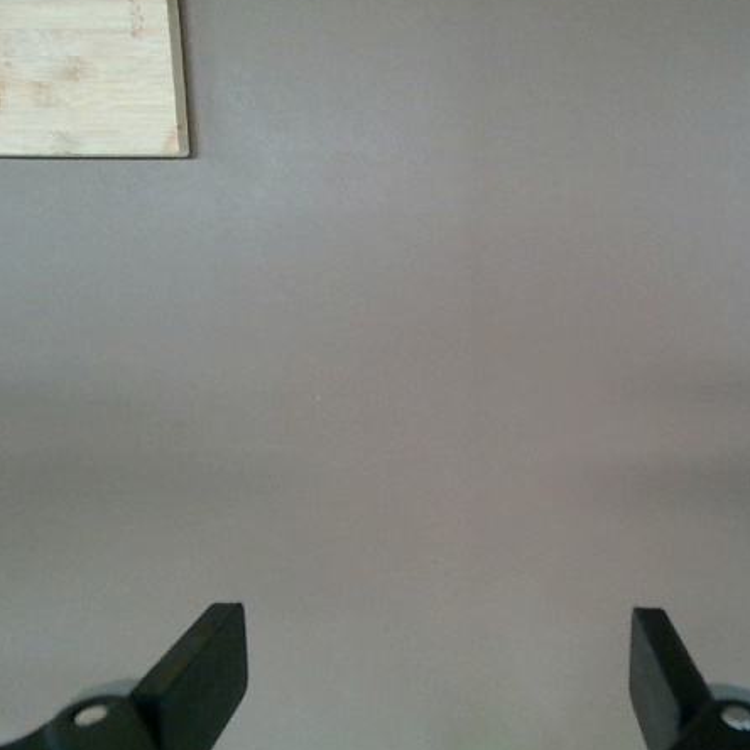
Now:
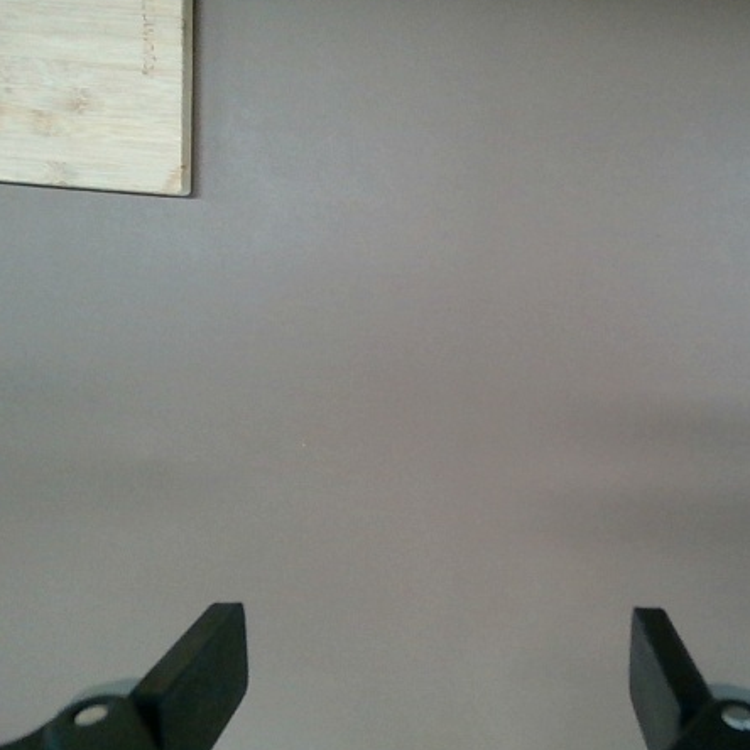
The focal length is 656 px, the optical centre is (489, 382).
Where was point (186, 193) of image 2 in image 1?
[185, 154]
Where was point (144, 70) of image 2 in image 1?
[132, 31]
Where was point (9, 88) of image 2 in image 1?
[8, 62]
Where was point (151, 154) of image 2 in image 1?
[147, 117]
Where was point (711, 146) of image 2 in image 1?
[714, 60]
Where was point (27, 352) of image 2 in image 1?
[51, 322]
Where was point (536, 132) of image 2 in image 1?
[527, 61]
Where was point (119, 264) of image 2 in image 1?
[128, 230]
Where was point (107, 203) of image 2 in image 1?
[111, 170]
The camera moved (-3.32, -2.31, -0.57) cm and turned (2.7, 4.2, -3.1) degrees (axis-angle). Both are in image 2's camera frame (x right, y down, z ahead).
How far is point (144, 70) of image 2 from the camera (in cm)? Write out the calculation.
Match in image 1: (132, 31)
Lens distortion: small
Corrected for the turn = (132, 31) rotated by (-2.7, -4.2, 3.1) degrees = (96, 36)
Disparity in x = 96 − 144 = -48 px
Pixels from centre = 96 − 489 = -393 px
Depth = (focal length × move right − pixels from centre × move ahead) / disparity = (656 × (-3.32) − (-393) × (-0.57)) / (-48) = (-2177.92 − 224.01) / (-48) = -2401.93 / (-48) = 50.0 cm
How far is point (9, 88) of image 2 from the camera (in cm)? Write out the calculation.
Match in image 1: (8, 62)
Lens distortion: small
Corrected for the turn = (8, 62) rotated by (-2.7, -4.2, 3.1) degrees = (-39, 55)
Disparity in x = -39 − 9 = -48 px
Pixels from centre = -39 − 489 = -528 px
Depth = (focal length × move right − pixels from centre × move ahead) / disparity = (656 × (-3.32) − (-528) × (-0.57)) / (-48) = (-2177.92 − 300.96) / (-48) = -2478.88 / (-48) = 51.6 cm
